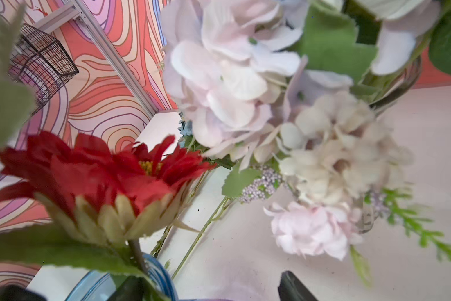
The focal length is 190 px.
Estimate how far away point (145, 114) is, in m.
0.82
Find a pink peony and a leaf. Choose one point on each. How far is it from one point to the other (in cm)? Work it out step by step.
Pink peony: pixel (315, 230), depth ≈ 7.5 cm
Leaf: pixel (327, 43), depth ≈ 7.6 cm
Gap across the image ≈ 6.8 cm
Depth gap = 7.6 − 7.5 = 0.1 cm
Total distance = √(gap across the image² + depth gap²) = √(6.8² + 0.1²) = 6.8 cm
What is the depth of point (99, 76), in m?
0.67
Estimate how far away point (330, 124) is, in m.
0.07
